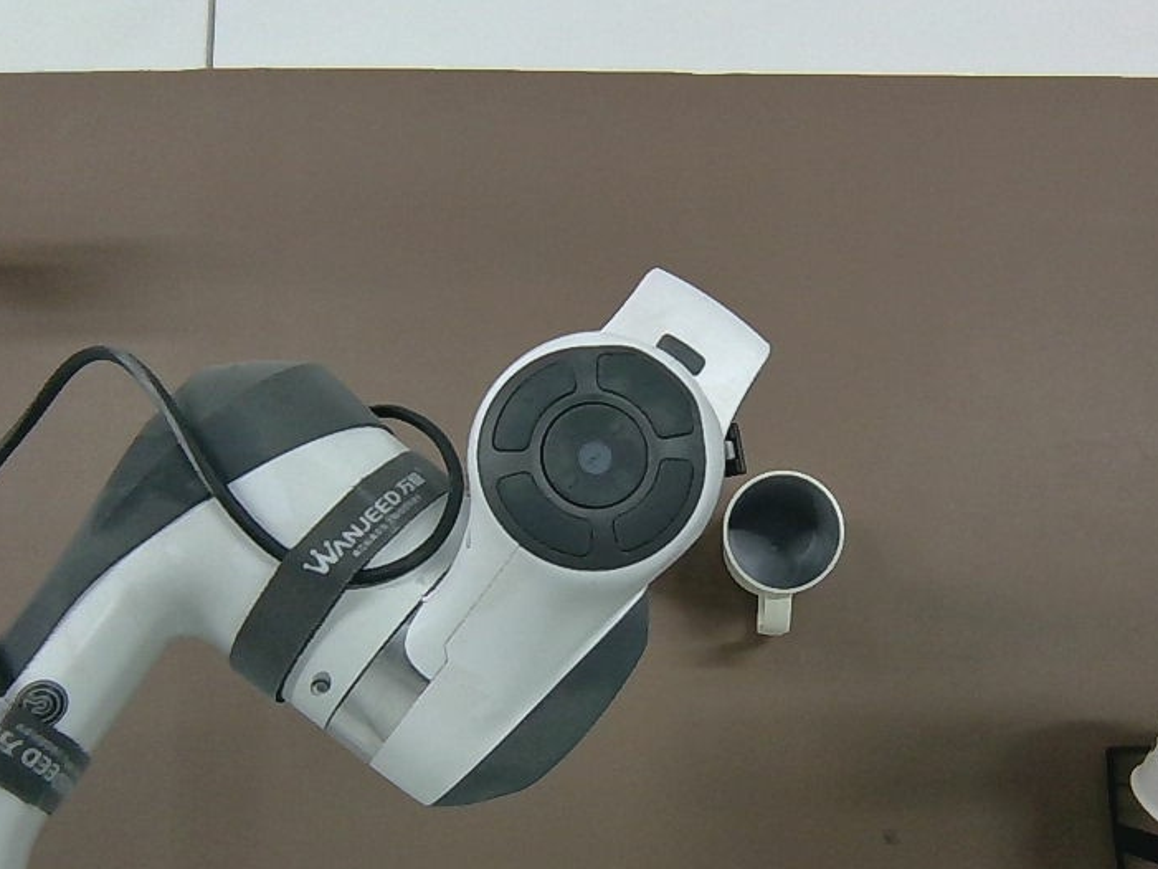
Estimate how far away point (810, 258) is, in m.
0.881
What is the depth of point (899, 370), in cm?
87.6
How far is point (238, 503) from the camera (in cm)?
35.9
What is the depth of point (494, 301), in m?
0.880
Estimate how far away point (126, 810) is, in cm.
83.0
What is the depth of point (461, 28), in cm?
90.9
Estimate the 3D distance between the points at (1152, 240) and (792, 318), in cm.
28.8
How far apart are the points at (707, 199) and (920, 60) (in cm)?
20.8
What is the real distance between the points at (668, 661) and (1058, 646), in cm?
29.3
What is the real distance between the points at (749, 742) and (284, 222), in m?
0.540
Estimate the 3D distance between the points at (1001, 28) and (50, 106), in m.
0.759
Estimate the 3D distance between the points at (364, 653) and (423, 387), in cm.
54.3
